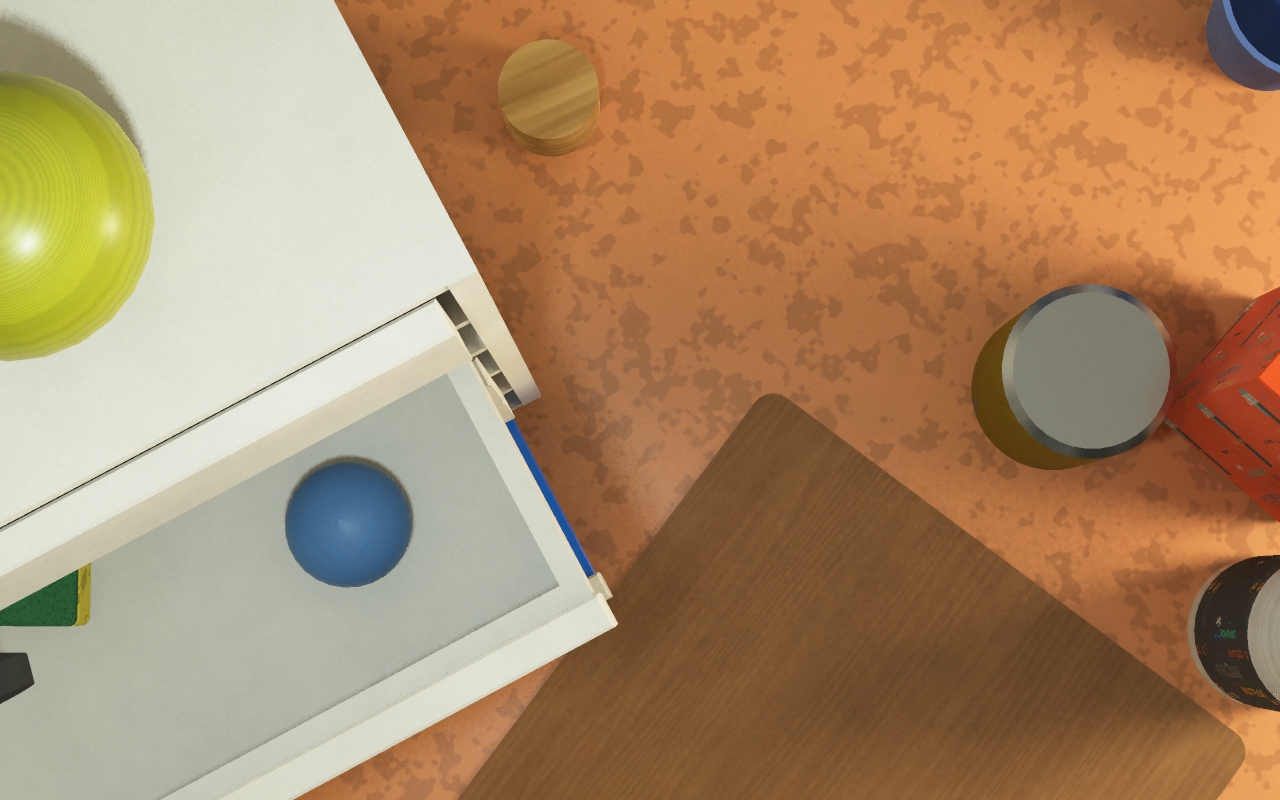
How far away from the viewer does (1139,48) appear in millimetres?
1208

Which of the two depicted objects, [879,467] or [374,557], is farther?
[879,467]

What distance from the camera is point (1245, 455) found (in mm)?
1126

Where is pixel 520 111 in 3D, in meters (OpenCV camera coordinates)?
(-0.053, -0.129, 1.159)

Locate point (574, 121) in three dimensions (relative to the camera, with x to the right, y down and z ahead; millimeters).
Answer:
(-29, -125, 1159)

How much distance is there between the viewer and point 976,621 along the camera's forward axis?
1187 millimetres

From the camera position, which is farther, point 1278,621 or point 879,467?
point 879,467

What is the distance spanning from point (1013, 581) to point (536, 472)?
0.233 metres

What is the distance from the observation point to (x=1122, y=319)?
1.088 metres

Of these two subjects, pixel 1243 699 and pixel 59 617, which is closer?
pixel 59 617

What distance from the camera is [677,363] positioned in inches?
47.15

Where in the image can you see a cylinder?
(549, 97)

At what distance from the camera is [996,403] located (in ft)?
3.677

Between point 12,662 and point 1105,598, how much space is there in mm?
585

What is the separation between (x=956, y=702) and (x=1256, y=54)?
0.319 metres

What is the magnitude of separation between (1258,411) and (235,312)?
480 mm

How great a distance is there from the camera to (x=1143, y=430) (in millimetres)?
1085

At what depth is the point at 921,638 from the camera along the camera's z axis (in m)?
1.187

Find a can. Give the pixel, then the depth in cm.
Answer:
(1075, 378), 108.7 cm
